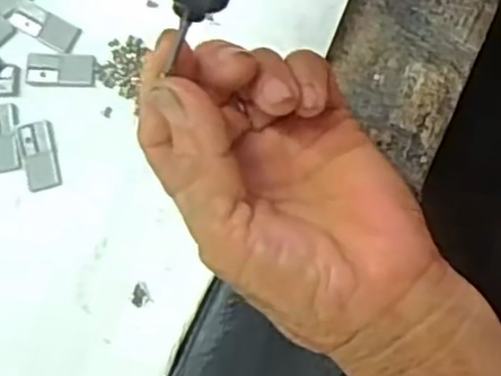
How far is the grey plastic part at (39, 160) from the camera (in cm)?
29.2
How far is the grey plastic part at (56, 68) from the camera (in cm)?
29.9
